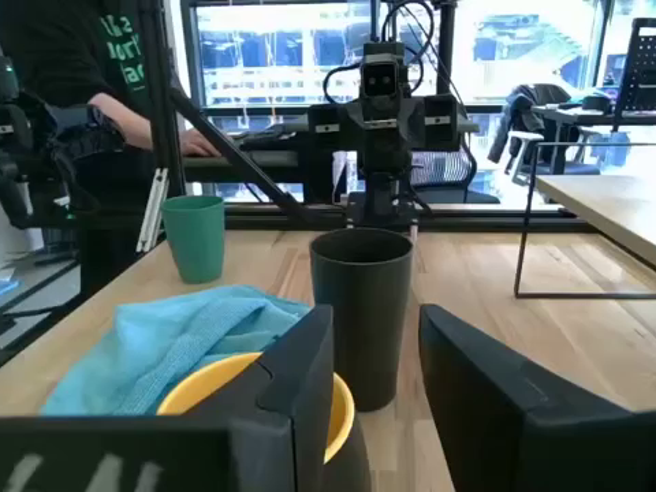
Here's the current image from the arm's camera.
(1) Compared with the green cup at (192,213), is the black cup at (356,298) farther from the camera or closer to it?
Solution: closer
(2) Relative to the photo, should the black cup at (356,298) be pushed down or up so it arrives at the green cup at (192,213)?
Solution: up
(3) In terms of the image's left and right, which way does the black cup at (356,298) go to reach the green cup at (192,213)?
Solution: left
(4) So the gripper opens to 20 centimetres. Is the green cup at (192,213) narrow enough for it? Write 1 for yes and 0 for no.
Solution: 1
